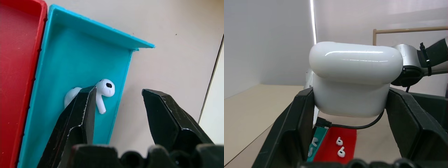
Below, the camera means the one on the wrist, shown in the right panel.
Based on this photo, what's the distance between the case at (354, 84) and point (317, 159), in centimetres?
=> 26.0 cm.
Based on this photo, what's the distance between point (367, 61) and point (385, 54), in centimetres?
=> 1.0 cm.
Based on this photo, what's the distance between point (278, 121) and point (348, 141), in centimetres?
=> 31.2 cm.
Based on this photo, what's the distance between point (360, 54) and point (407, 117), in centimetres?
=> 3.9 cm.
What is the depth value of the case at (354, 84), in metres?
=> 0.084 m.
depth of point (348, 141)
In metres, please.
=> 0.345 m.
